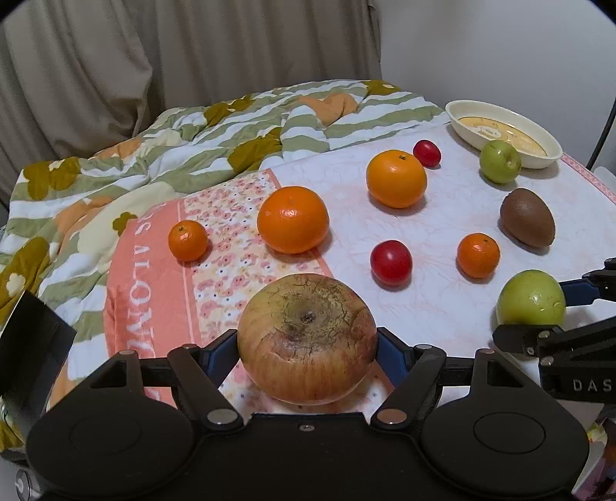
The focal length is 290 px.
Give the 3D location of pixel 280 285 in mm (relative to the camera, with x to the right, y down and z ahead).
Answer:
(-13, 8, 142)

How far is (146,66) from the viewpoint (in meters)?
0.820

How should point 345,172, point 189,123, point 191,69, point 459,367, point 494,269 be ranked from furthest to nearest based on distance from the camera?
point 191,69, point 189,123, point 345,172, point 494,269, point 459,367

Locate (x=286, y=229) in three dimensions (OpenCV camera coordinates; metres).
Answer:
(-0.015, -0.029, 0.213)

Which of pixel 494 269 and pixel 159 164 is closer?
pixel 494 269

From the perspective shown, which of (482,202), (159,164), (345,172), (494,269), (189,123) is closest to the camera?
(494,269)

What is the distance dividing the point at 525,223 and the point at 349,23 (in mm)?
1505

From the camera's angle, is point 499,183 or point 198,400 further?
point 499,183

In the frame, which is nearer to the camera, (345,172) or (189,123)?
(345,172)

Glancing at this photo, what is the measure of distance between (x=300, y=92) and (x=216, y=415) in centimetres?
127.2

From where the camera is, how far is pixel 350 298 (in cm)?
13.8

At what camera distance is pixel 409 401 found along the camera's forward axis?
6.8cm

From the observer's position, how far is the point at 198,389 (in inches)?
2.91

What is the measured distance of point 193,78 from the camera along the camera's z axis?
41.62 inches

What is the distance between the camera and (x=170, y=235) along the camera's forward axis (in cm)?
23.2

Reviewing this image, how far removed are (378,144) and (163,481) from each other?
38.9 centimetres

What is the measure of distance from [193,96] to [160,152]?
1.962 feet

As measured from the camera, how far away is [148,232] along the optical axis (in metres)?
0.271

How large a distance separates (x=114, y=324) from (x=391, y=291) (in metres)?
0.216

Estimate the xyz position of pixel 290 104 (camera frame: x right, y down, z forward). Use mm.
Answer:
(-59, -564, 874)

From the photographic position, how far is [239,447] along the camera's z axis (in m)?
0.052

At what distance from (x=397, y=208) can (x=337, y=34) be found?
144.7cm

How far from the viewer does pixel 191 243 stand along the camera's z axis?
0.234 m
